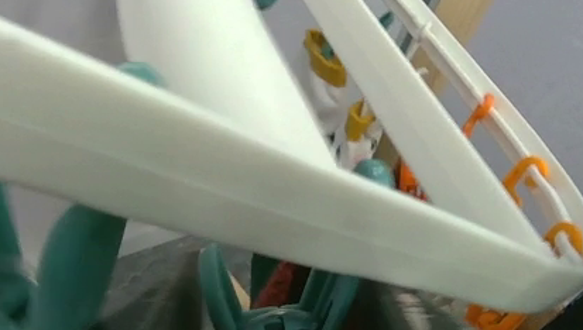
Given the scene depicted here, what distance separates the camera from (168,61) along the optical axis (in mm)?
103

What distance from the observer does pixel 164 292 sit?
4.42 inches

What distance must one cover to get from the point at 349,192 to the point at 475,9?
28.6 cm

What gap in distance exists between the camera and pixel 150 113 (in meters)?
0.074

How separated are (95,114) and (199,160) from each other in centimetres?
1.6

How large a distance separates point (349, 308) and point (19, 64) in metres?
0.083

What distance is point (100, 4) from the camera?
1.491 feet

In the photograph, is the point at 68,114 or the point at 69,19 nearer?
the point at 68,114

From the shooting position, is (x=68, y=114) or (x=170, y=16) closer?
(x=68, y=114)

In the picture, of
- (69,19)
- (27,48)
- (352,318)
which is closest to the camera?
(27,48)

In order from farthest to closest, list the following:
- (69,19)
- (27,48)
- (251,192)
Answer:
(69,19)
(251,192)
(27,48)

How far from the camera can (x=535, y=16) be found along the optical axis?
2.128 feet

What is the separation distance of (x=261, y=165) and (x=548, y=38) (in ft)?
2.089

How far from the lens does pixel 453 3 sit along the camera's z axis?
358 millimetres

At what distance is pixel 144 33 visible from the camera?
4.17 inches

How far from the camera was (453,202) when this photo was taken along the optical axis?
0.157 metres

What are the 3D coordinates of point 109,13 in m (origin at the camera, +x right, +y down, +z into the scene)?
(-0.137, -0.114, 0.462)

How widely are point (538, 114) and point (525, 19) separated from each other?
10.4cm

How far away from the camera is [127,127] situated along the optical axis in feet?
0.243

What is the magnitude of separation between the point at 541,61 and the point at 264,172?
2.096ft

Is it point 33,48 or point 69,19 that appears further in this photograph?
point 69,19

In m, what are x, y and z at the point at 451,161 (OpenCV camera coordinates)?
(0.043, -0.001, 0.164)

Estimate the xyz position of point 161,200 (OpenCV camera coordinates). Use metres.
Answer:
(-0.017, 0.005, 0.082)
